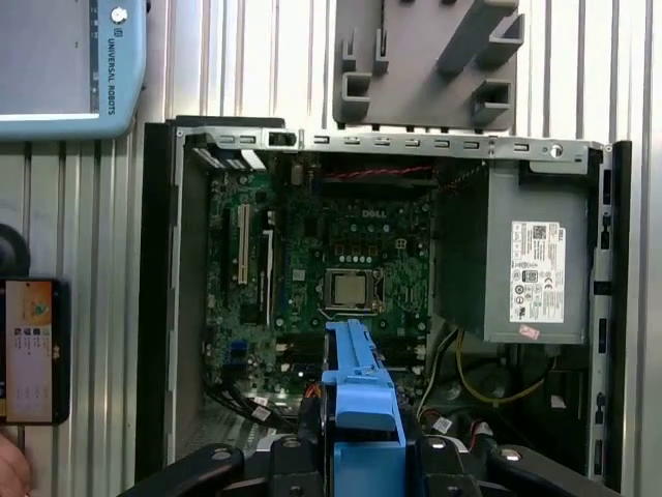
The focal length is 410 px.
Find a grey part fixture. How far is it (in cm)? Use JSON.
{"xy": [412, 52], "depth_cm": 45.9}
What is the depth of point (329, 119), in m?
0.47
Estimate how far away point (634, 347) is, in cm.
47.1
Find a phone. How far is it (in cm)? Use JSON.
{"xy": [35, 342], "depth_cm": 45.2}
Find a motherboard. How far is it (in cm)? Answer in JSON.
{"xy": [302, 258], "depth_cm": 45.1}
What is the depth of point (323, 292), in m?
0.45
